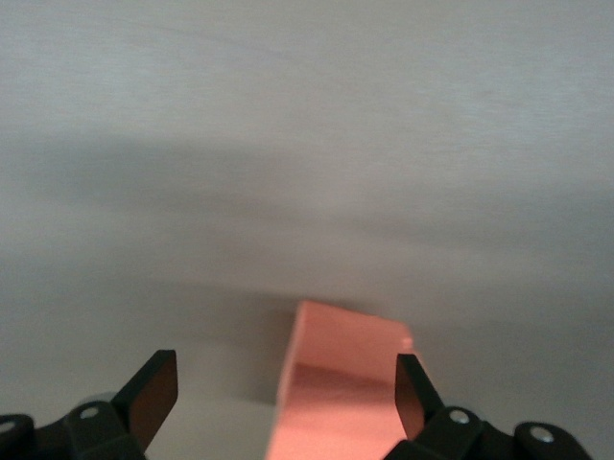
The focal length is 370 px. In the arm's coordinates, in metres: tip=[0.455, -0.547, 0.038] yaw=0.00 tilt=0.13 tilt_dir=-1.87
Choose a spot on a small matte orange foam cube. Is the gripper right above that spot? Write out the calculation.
Small matte orange foam cube: pixel (340, 389)
Going straight down, the gripper lands at: (286, 374)
Error right in the picture ≈ 0.023 m
Error up in the picture ≈ 0.004 m
Picture right, in the arm's axes = (cos(yaw), sin(yaw)) = (cos(0.00), sin(0.00)) = (1.000, 0.000)
Picture up, in the arm's axes = (-sin(yaw), cos(yaw)) = (0.000, 1.000)
Move = error right × picture right + error up × picture up = 0.023 × (1.000, 0.000) + 0.004 × (0.000, 1.000) = (0.023, 0.004) m
New position = tip + move = (0.455, -0.547) + (0.023, 0.004) = (0.478, -0.543) m
Distance to move = √(0.023² + 0.004²) = 0.023 m
Lined up (within 0.02 m)? 0.023 ≥ 0.02, so no
